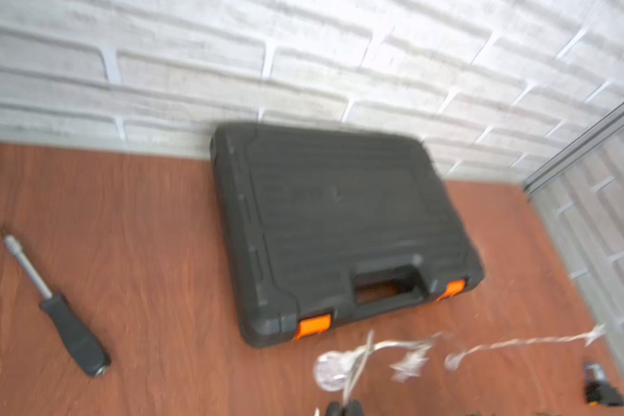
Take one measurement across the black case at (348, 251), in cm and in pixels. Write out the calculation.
True size ≈ 27.4 cm
Opposite edges: (315, 130), (366, 317)
Size in pixels = √((366 - 315)² + (317 - 130)²) = 194 px
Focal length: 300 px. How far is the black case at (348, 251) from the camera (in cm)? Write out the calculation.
Depth = focal length × true size / size in pixels = 300 × 27.4 / 194 = 42.4 cm
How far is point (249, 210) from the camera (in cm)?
35.7
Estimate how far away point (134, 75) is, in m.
0.37
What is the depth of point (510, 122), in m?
0.61
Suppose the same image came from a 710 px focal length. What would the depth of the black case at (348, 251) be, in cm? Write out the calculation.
Depth = focal length × true size / size in pixels = 710 × 27.4 / 194 = 100.3 cm
